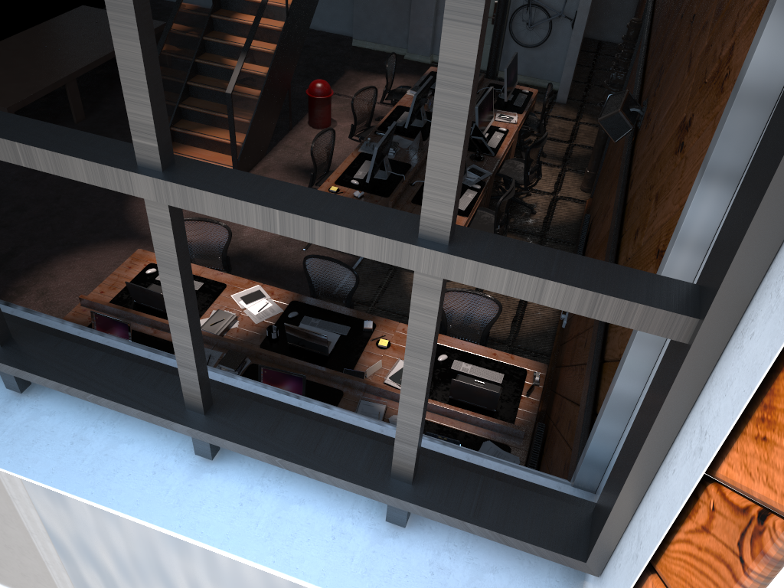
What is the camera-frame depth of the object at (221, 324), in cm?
600.5
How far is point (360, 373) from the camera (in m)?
5.614
